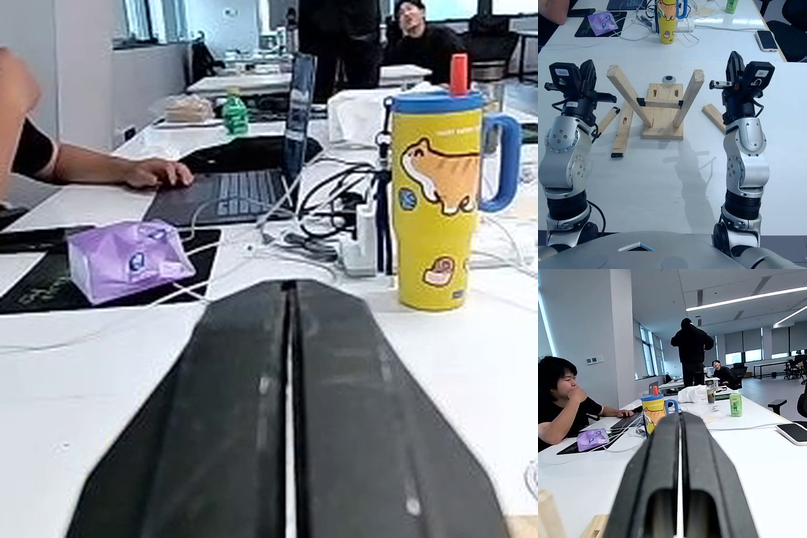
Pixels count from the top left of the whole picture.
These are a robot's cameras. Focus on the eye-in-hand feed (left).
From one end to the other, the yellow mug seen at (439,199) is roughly 205 mm.
